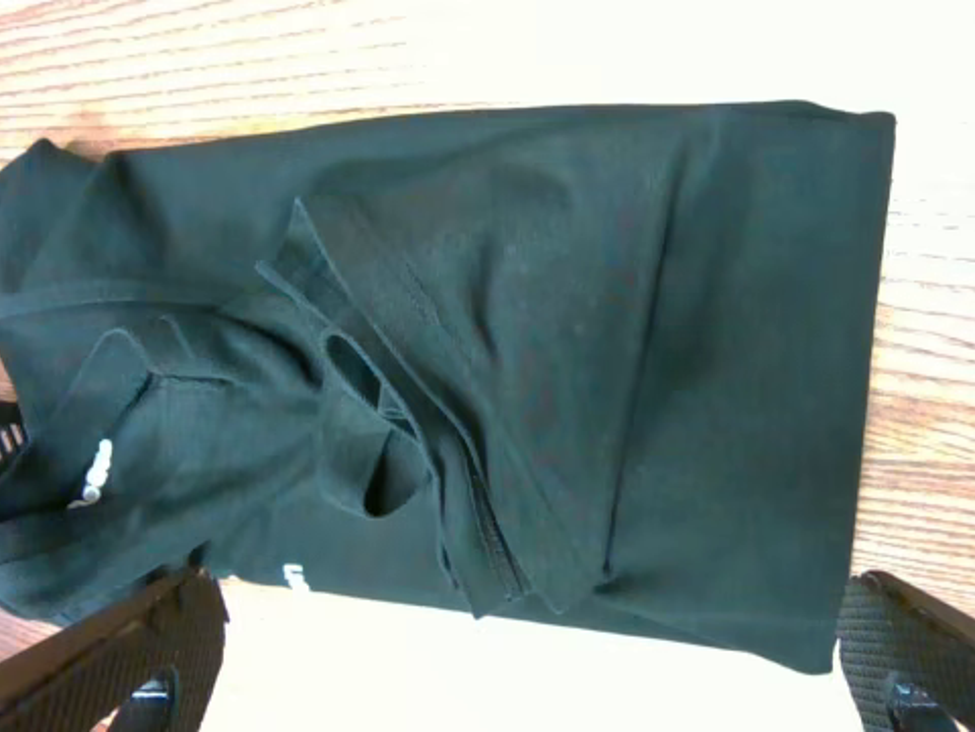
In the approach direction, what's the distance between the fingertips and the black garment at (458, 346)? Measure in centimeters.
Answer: 14.2
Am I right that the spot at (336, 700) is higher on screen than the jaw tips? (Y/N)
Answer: N.
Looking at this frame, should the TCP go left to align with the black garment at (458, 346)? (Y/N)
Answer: Y.
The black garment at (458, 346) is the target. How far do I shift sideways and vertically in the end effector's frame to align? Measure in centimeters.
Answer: left 2.6, down 2.0
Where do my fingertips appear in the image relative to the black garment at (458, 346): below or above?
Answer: Below.
